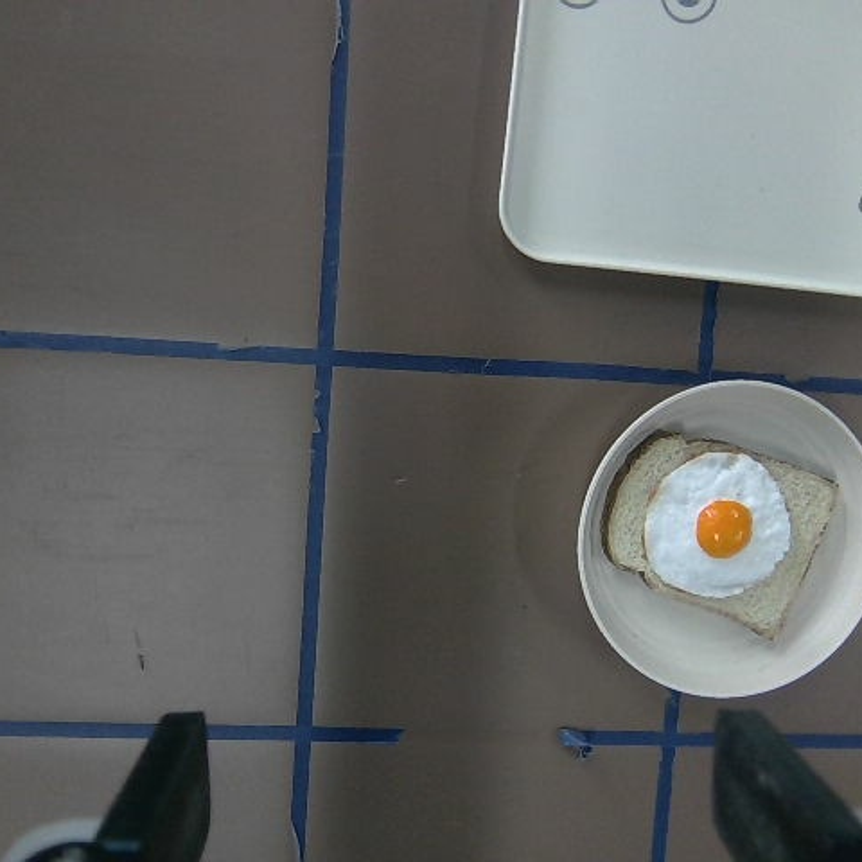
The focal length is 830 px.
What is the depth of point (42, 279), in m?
0.492
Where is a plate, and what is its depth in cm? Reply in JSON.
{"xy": [690, 647], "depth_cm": 53.7}
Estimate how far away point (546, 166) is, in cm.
50.8
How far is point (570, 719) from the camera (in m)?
0.544
